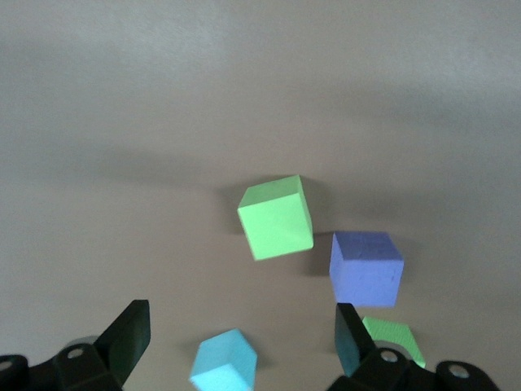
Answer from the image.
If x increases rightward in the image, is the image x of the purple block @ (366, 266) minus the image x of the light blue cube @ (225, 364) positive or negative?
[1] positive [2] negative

[1] positive

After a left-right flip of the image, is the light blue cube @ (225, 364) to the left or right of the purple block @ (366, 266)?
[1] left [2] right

[2] right

